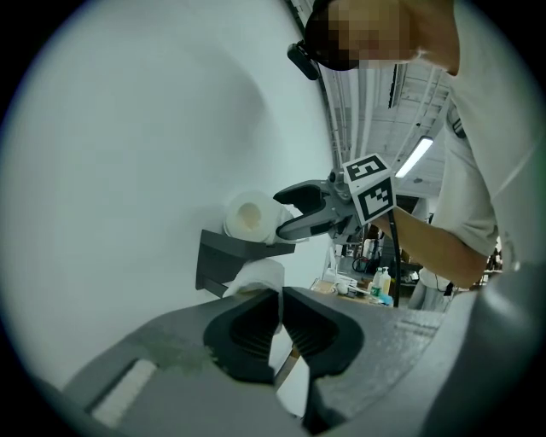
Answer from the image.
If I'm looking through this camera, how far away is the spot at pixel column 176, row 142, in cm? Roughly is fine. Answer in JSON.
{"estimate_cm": 12}
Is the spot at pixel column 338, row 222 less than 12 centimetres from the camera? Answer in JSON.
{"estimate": false}
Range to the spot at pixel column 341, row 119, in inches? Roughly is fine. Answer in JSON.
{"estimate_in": 47}
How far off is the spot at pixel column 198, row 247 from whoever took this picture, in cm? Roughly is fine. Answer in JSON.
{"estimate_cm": 18}
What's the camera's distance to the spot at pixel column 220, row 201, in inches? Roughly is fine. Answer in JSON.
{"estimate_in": 8}
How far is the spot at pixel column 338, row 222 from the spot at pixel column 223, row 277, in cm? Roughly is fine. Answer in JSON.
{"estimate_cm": 21}
